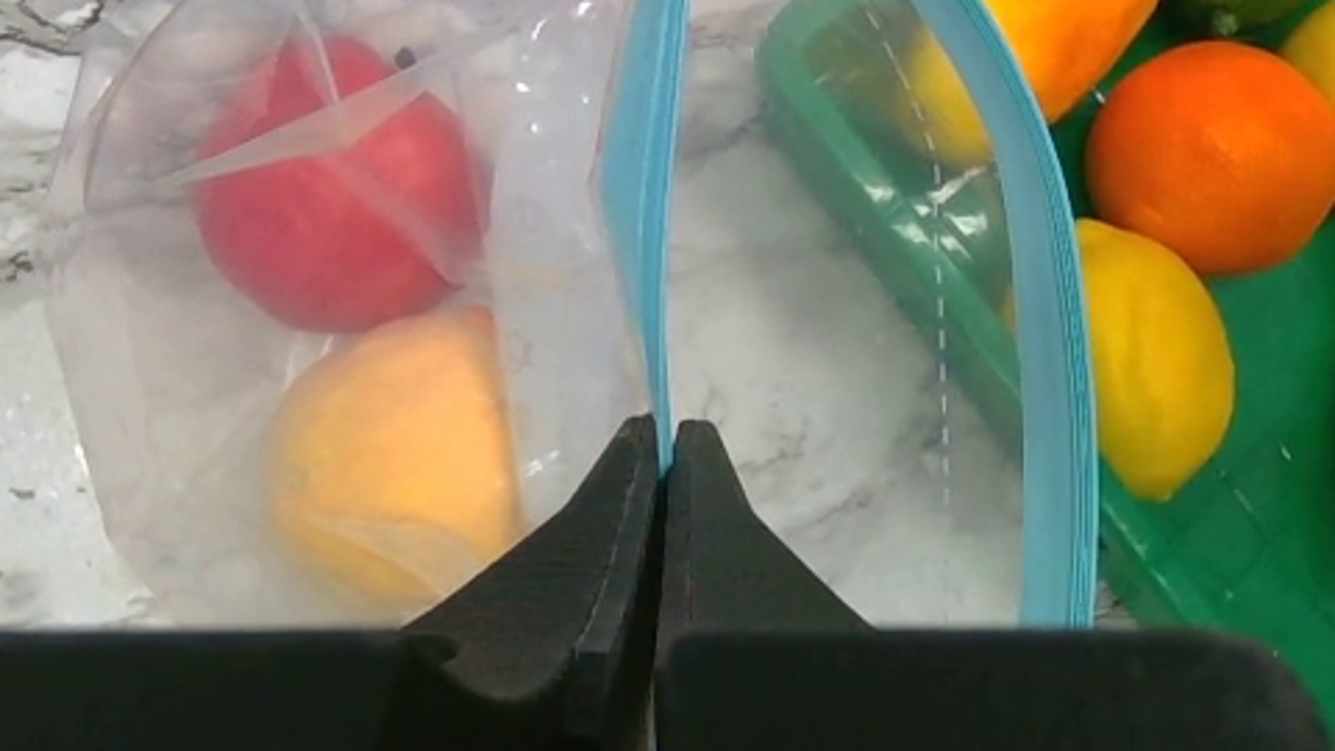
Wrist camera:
Considering the gripper fingers open to 4 centimeters, is the orange located at (1216, 140) too wide to fit between them? Reply YES or NO. -> YES
In relation to the red apple located at (343, 237), is the orange located at (1216, 140) right or left in the image? -> right
